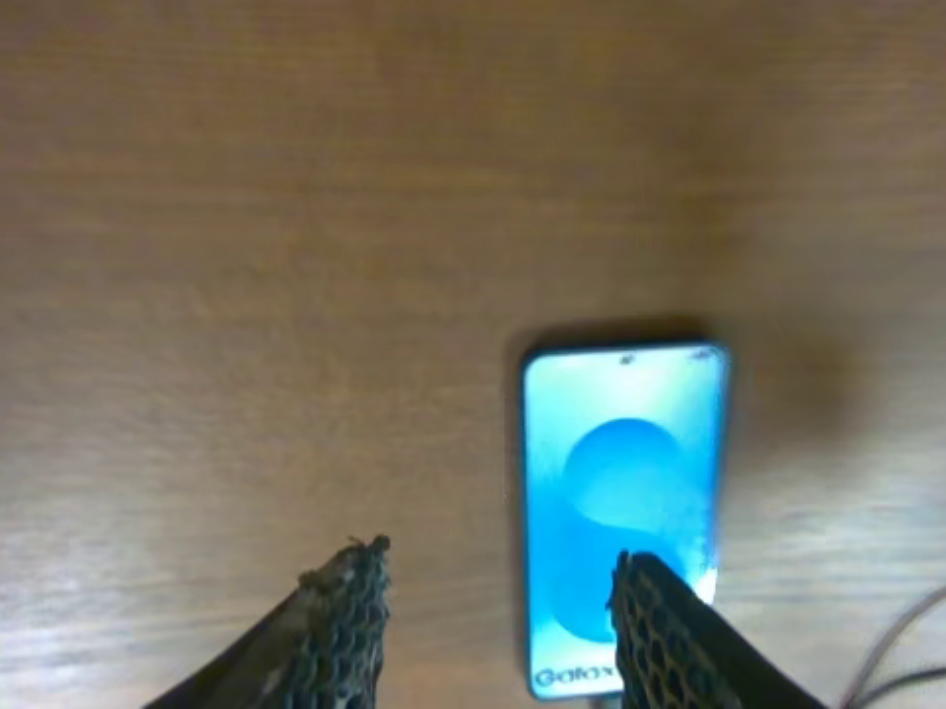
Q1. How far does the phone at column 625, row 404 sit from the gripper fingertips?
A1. 13.9 centimetres.

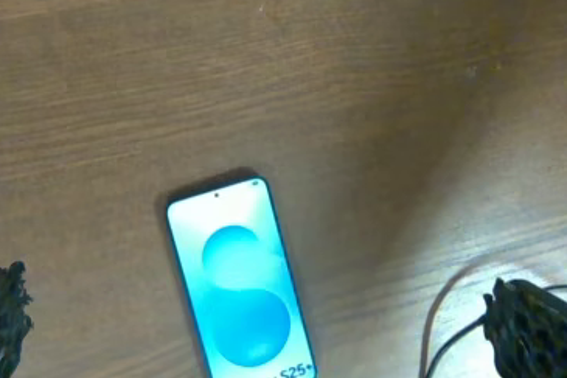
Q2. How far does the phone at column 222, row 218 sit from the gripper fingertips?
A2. 25.9 centimetres.

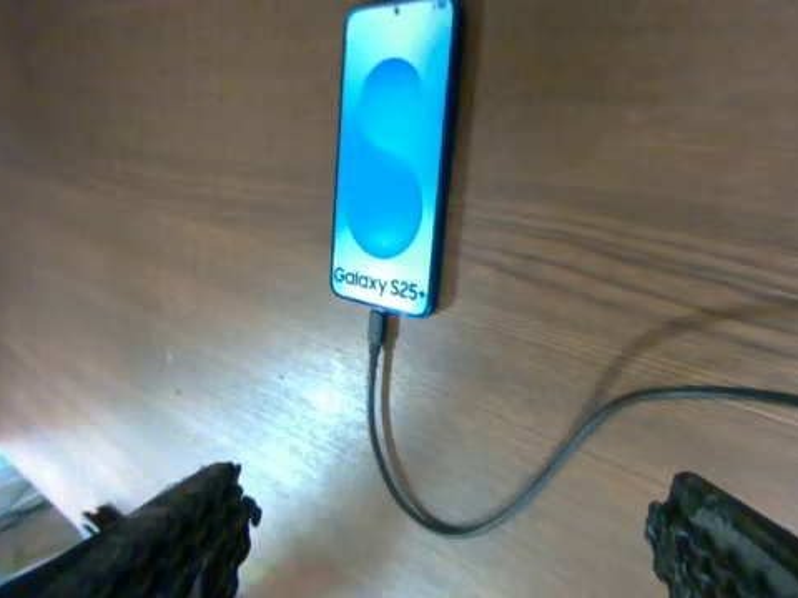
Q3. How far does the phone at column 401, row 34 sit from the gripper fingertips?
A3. 24.6 centimetres.

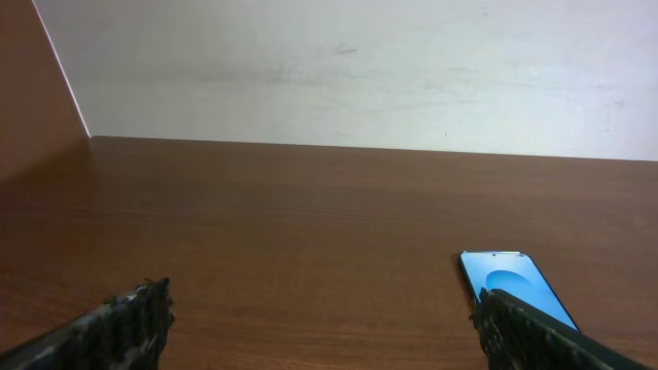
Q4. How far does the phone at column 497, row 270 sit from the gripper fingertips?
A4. 29.1 centimetres.

